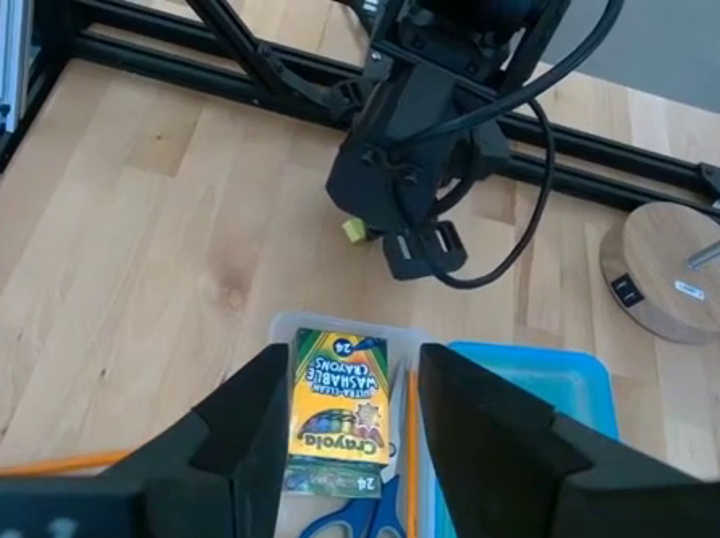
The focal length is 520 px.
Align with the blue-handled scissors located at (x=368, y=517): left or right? Right
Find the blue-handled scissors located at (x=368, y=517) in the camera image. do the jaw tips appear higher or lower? Higher
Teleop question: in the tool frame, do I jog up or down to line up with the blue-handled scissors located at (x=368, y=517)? Down
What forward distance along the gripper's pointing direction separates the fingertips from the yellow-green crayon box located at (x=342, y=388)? 237 mm
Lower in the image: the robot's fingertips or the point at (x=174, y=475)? The point at (x=174, y=475)
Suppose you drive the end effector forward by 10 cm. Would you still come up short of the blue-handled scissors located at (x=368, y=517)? Yes
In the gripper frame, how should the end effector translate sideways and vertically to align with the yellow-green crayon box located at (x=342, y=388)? Right 20 mm; down 148 mm
